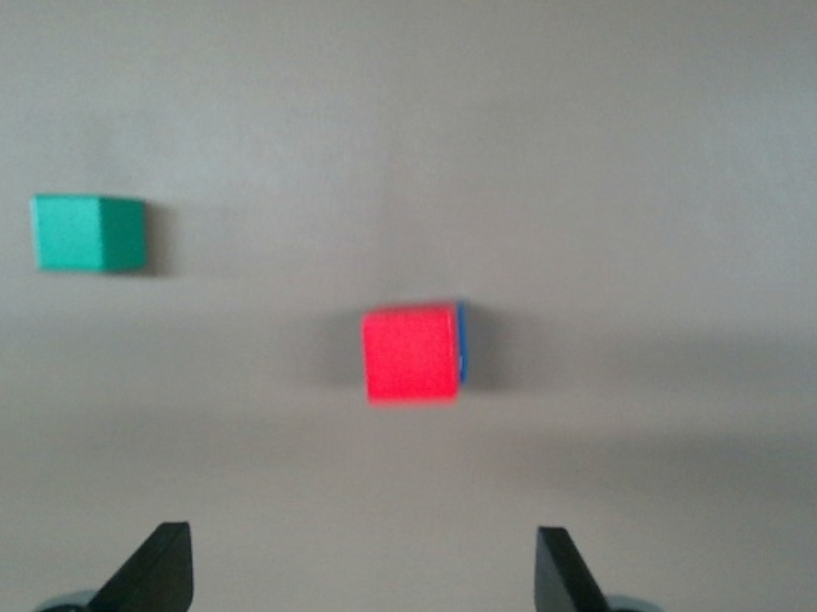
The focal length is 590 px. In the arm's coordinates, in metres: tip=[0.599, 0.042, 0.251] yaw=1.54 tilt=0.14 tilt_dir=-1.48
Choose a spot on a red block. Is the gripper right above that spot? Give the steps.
Red block: at (411, 355)
Where the gripper would land: (427, 399)
Error right in the image ≈ -0.008 m
Error up in the image ≈ 0.024 m
Image right, in the arm's axes = (cos(yaw), sin(yaw)) = (cos(1.54), sin(1.54)) = (0.031, 1.000)
Image up, in the arm's axes = (-sin(yaw), cos(yaw)) = (-1.000, 0.031)
Move = error right × image right + error up × image up = -0.008 × (0.031, 1.000) + 0.024 × (-1.000, 0.031) = (-0.024, -0.007) m
Goal = tip + move = (0.599, 0.042) + (-0.024, -0.007) = (0.575, 0.035) m
Length of the move = √((-0.024)² + (-0.007)²) = 0.025 m
Lined up (within 0.02 m)? 0.025 ≥ 0.02, so no
